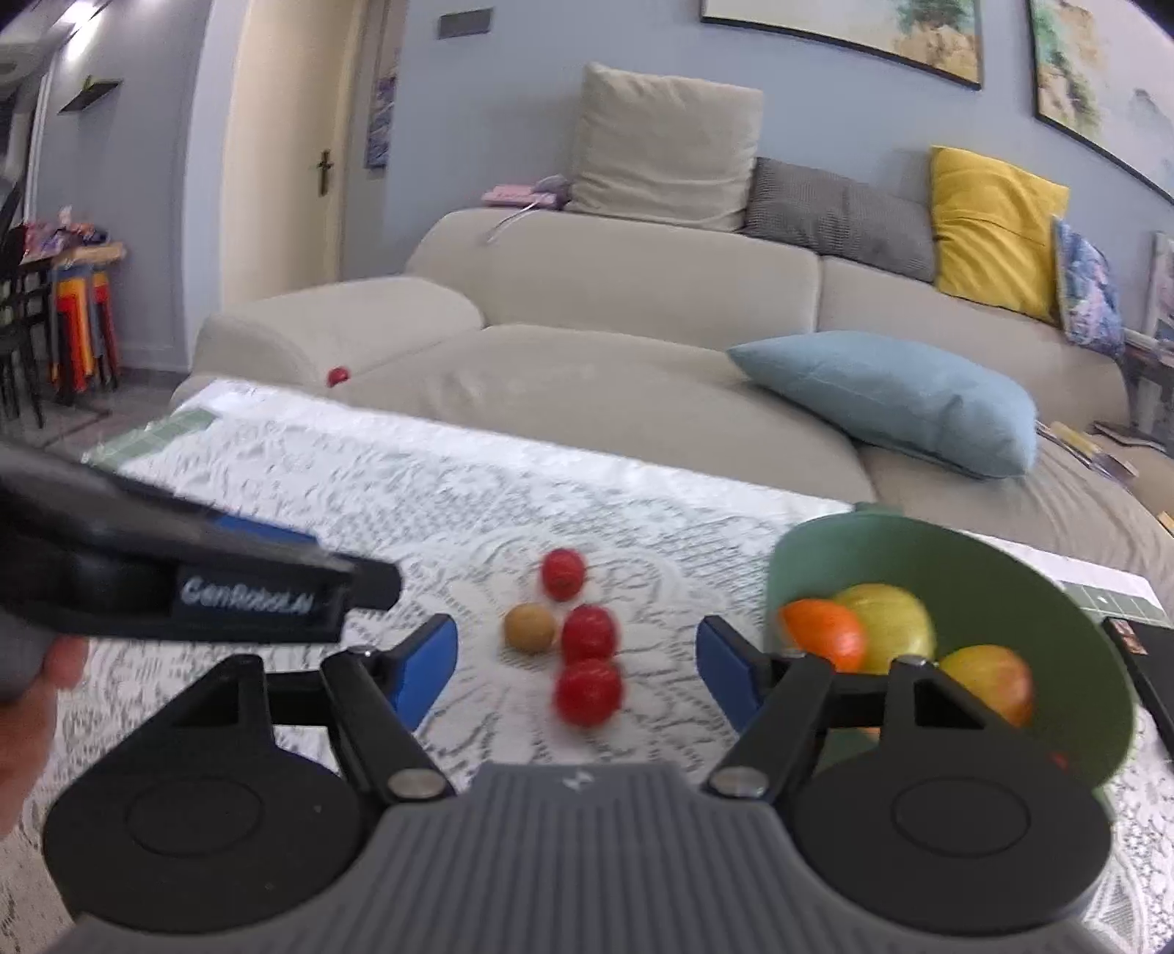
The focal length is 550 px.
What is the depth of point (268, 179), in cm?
197.8
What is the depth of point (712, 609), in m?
0.32
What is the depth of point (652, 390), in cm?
70.7
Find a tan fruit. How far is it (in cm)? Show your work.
Location: (527, 627)
Endpoints: (503, 628), (556, 628)
Apparent size = 556 - 503 = 53 px
Physical size: about 2.7 cm
Distance from the camera = focal length * physical size / apparent size = 550 * 2.7 / 53 = 28.0 cm
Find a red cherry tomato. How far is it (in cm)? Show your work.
Location: (588, 690)
Endpoints: (555, 693), (622, 693)
Apparent size = 622 - 555 = 67 px
Physical size: about 2.9 cm
Distance from the camera = focal length * physical size / apparent size = 550 * 2.9 / 67 = 23.8 cm
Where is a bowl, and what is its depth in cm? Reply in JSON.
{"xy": [976, 591], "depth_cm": 24.9}
